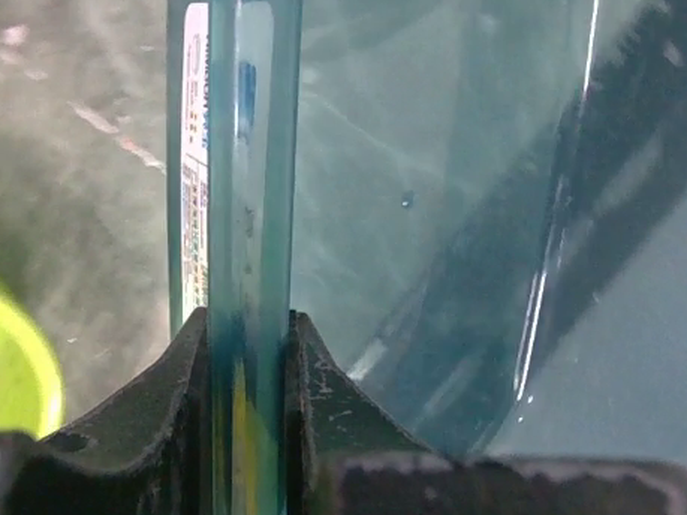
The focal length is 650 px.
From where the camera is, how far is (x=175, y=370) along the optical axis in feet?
0.332

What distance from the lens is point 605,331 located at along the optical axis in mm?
467

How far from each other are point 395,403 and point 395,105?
18.9 centimetres

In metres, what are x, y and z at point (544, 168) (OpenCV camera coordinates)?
(0.121, -0.054, 0.405)

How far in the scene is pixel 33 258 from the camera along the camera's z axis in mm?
314

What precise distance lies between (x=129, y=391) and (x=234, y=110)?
0.058 metres

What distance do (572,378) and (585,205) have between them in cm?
12.6

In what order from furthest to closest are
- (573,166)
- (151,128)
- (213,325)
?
1. (573,166)
2. (151,128)
3. (213,325)

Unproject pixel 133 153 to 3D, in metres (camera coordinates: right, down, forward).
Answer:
(-0.105, -0.052, 0.315)

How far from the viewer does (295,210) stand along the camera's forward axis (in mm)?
357

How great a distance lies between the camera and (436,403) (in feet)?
1.425

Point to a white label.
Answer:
[198,154]

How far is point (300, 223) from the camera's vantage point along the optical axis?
36.1 centimetres

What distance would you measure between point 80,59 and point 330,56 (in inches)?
4.92

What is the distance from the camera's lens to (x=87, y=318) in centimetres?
33.5

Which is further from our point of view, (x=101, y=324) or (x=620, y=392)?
(x=620, y=392)

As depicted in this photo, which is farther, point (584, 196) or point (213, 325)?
point (584, 196)

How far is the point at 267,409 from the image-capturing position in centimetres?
12.9
